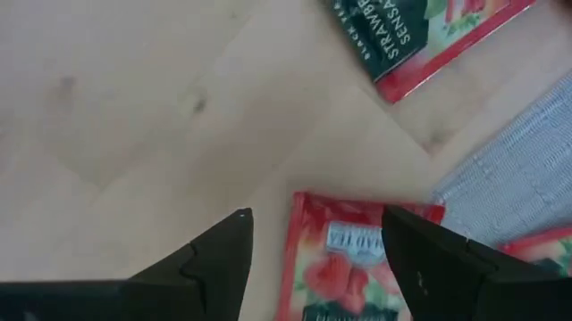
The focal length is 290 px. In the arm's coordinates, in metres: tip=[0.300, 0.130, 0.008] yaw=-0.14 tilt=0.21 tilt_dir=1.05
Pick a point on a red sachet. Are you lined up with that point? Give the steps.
Red sachet: pixel (358, 267)
Where the gripper would land: (312, 208)
Offset right in the picture ≈ 0.020 m
Offset up in the picture ≈ -0.026 m
Picture right, in the arm's axes = (cos(yaw), sin(yaw)) = (cos(-0.14), sin(-0.14)) = (0.990, -0.140)
Picture up, in the arm's axes = (-sin(yaw), cos(yaw)) = (0.140, 0.990)
Move = offset right × picture right + offset up × picture up = 0.020 × (0.990, -0.140) + (-0.026) × (0.140, 0.990) = (0.016, -0.029) m
New position = tip + move = (0.300, 0.130) + (0.016, -0.029) = (0.316, 0.101) m
Distance to move = √(0.016² + (-0.029)²) = 0.033 m
Lined up (within 0.02 m)? 0.033 ≥ 0.02, so no
